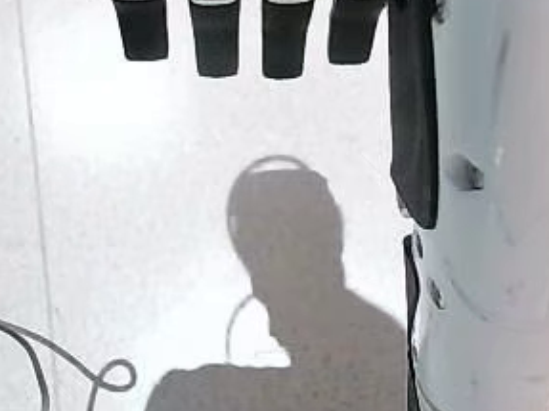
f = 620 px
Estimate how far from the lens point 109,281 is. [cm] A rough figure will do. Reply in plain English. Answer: Point 109,281 has a depth from the camera of 56 centimetres.
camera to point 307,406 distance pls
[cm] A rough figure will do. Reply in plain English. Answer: The distance from the camera to point 307,406 is 53 centimetres.
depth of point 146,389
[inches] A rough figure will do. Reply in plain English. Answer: Seen from the camera, point 146,389 lies at a depth of 21 inches.
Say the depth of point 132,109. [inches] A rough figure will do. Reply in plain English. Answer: The estimated depth of point 132,109 from the camera is 23 inches.
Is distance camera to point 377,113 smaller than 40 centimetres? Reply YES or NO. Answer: NO
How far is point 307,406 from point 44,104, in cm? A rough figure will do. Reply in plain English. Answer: The vector from point 307,406 to point 44,104 has a length of 36 centimetres.
